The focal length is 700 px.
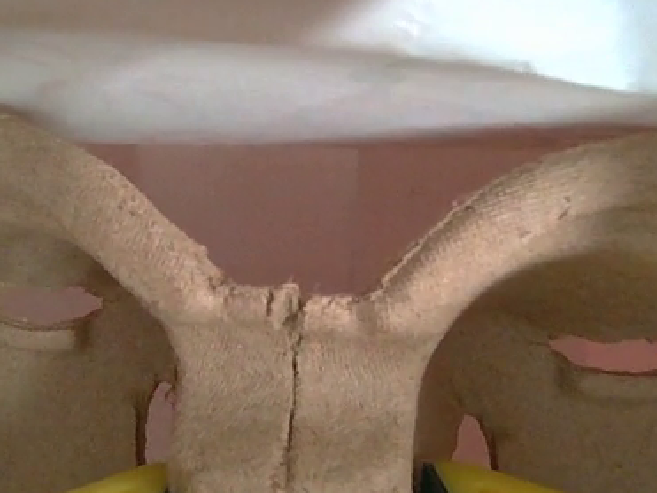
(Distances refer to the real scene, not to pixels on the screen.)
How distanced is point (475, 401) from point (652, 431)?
28 millimetres

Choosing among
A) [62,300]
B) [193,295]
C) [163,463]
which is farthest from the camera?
[62,300]

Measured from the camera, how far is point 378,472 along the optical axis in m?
0.07

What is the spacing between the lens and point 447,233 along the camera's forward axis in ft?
0.23

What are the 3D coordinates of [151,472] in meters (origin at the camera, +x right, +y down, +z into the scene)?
(-0.022, 0.028, 0.085)

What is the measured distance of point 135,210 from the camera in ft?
0.23

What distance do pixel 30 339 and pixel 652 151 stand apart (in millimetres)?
91

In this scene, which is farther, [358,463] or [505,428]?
[505,428]

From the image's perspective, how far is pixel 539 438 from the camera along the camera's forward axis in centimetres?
11.2

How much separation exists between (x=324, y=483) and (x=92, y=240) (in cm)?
3.4

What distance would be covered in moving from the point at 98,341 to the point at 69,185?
4.5 centimetres

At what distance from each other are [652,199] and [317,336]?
0.122 feet

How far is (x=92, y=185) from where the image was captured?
7.0 cm

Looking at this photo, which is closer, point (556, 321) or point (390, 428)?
point (390, 428)

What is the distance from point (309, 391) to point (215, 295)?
1.4cm

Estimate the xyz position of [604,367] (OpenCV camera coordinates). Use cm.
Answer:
(4.4, 1.9, 11.2)

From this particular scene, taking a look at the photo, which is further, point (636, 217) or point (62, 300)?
point (62, 300)

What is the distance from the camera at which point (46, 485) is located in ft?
0.36

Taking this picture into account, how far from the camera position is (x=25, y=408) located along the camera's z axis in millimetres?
110

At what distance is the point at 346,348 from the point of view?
0.07 meters

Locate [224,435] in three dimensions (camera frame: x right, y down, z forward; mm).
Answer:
(-11, 19, 70)

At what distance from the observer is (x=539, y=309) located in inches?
4.10

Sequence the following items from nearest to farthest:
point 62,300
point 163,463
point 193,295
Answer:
1. point 193,295
2. point 163,463
3. point 62,300
